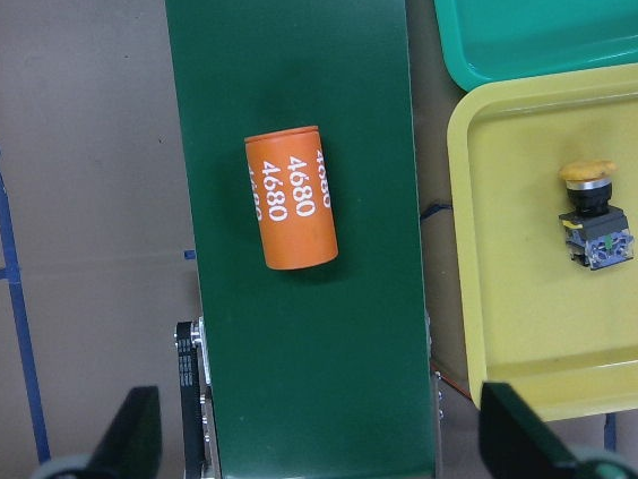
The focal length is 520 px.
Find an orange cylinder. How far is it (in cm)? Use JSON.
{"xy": [287, 168], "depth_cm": 30.4}
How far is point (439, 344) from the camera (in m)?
0.428
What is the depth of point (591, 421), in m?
0.433
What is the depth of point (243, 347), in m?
0.350
